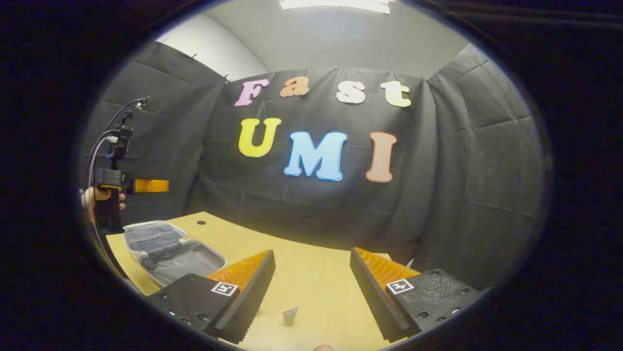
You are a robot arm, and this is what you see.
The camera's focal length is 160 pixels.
1. Is pixel (221, 255) farther from the camera than pixel (232, 88)?
A. No B. Yes
A
2. Along the viewing direction, how far away is pixel (333, 134)?
A. 834 millimeters B. 422 millimeters
A
3. Can you estimate how far pixel (293, 75) is from pixel (333, 134)?
A. 1010 millimeters B. 674 millimeters
B
